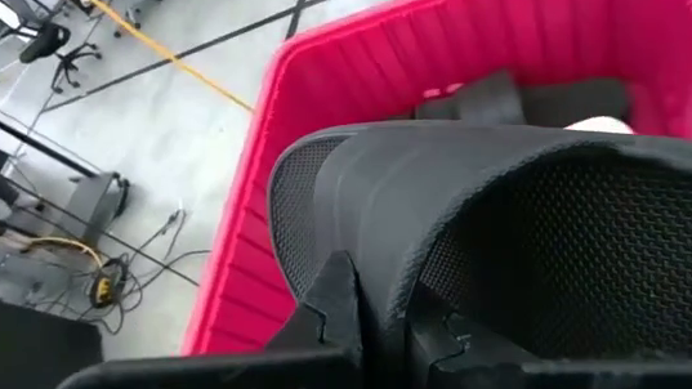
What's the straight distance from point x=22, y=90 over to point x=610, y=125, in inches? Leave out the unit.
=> 195.5
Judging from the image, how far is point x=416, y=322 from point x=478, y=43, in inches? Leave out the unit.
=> 19.4
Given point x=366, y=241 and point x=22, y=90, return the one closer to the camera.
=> point x=366, y=241
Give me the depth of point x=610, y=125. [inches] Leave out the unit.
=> 17.4
